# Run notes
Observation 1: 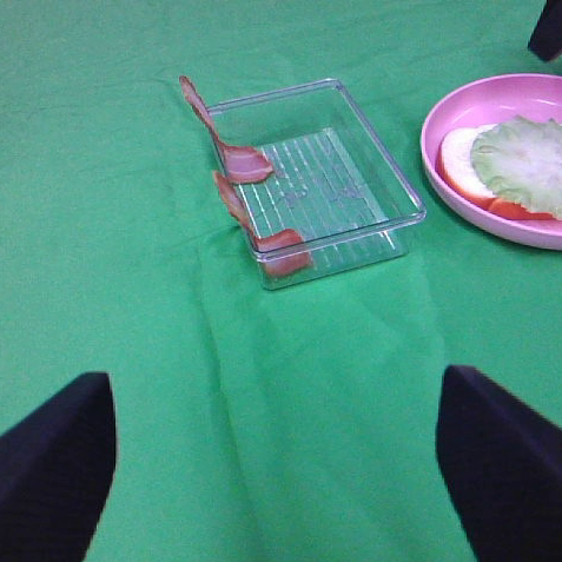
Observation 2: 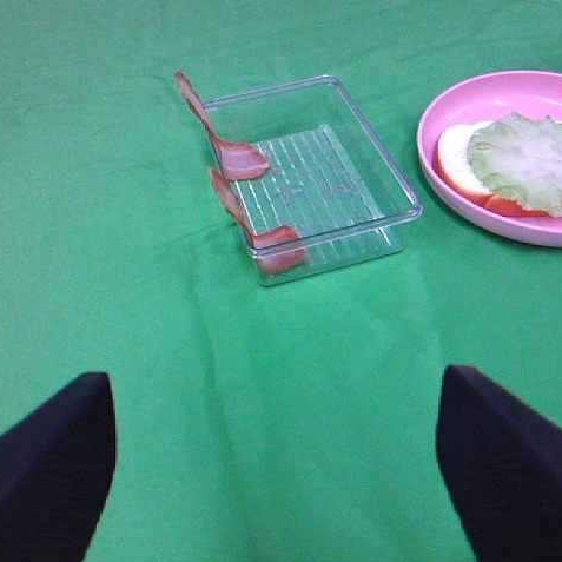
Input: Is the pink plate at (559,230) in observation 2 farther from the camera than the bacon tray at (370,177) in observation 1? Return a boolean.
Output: false
